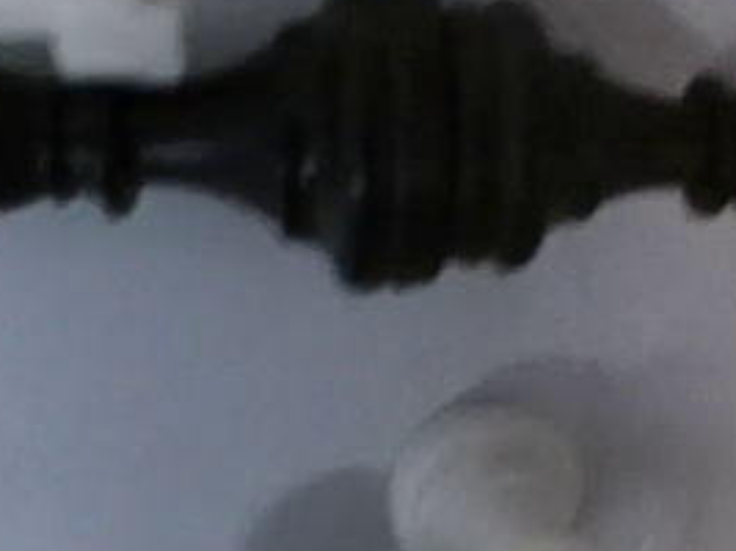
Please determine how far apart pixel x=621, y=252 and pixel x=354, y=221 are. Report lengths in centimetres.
Around 2.5 centimetres, point to point.
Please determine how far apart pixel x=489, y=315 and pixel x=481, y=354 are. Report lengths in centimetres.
Around 0.3 centimetres, point to point.
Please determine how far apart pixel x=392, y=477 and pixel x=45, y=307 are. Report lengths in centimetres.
Around 3.0 centimetres, point to point.
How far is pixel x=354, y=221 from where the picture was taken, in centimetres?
It's about 5.1 centimetres away.
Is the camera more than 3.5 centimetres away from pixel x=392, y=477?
Yes.
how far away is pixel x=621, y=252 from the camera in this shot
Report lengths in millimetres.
67 millimetres.
